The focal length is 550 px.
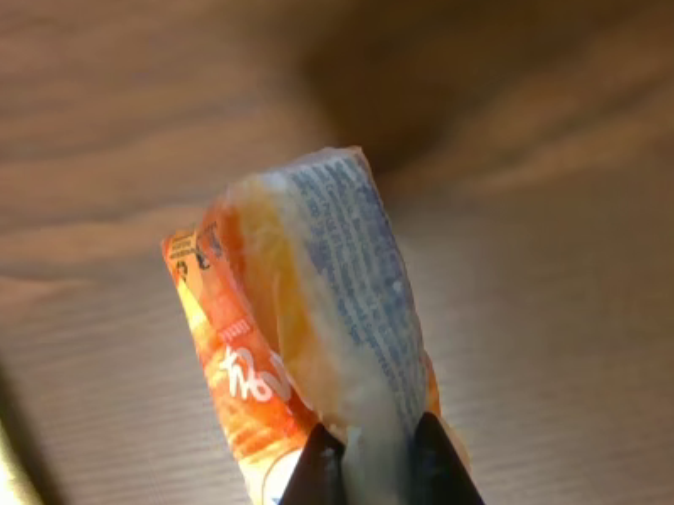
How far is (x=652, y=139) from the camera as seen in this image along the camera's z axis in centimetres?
17.8

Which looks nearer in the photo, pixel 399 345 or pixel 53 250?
pixel 399 345

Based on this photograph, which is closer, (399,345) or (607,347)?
(399,345)

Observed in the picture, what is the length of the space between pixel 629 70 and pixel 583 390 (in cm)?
11.4

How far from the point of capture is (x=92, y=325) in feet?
0.705

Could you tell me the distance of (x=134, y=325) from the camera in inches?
8.39

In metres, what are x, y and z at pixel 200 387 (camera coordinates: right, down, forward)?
(-0.053, 0.053, 0.216)

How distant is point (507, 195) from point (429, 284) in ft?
0.136

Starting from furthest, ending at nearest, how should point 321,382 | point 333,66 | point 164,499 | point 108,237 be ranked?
point 164,499 > point 108,237 > point 333,66 > point 321,382

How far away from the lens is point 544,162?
0.603 ft

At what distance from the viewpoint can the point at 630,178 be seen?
182 millimetres

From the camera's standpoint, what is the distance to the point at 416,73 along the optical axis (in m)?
0.182

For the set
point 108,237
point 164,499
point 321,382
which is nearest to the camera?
point 321,382

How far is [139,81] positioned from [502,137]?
0.126 metres

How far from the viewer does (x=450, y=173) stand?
0.617 feet

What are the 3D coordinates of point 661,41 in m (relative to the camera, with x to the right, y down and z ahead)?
(0.104, -0.068, 0.172)

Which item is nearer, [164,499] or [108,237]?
[108,237]

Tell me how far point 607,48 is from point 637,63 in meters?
0.011

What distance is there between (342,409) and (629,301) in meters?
0.151

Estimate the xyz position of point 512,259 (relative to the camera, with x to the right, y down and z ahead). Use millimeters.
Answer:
(63, 2, 192)

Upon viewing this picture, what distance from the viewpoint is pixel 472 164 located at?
18.7 centimetres

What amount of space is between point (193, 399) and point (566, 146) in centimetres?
16.7

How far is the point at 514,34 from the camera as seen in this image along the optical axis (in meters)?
0.176
